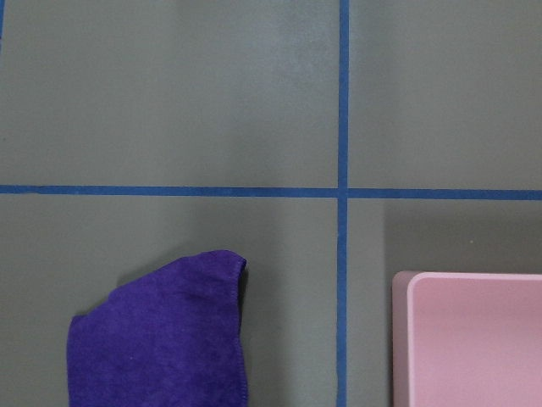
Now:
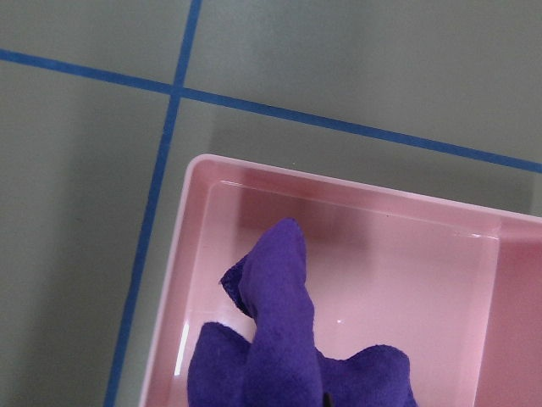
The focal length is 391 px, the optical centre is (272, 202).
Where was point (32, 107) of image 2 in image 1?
[220, 233]
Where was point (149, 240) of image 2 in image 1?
[345, 338]
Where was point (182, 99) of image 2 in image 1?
[349, 200]
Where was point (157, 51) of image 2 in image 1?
[318, 159]
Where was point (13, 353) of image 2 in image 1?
out of view
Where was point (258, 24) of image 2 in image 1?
[407, 112]
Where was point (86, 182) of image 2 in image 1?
[279, 293]
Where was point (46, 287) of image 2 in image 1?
[261, 395]
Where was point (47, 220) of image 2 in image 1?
[251, 333]
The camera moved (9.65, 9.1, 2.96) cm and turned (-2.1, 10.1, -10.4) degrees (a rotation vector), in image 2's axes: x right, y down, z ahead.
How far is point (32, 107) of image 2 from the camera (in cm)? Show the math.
Same point in image 1: (220, 233)
Lens distortion: small
Corrected for the turn = (220, 233) rotated by (2.1, -10.1, 10.4) degrees = (144, 203)
Parallax in x = 144 − 32 = 112 px
Pixels from centre = 144 − 272 = -128 px
Depth = (focal length × move right − pixels from centre × move ahead) ÷ parallax = (391 × 9.65 − (-128) × 2.96) ÷ 112 = (3773.15 − (-378.88)) ÷ 112 = 4152.03 ÷ 112 = 37.1 cm
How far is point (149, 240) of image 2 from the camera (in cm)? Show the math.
Same point in image 1: (345, 338)
Lens distortion: small
Corrected for the turn = (345, 338) rotated by (2.1, -10.1, 10.4) degrees = (251, 325)
Parallax in x = 251 − 149 = 102 px
Pixels from centre = 251 − 272 = -21 px
Depth = (focal length × move right − pixels from centre × move ahead) ÷ parallax = (391 × 9.65 − (-21) × 2.96) ÷ 102 = (3773.15 − (-62.16)) ÷ 102 = 3835.31 ÷ 102 = 37.6 cm
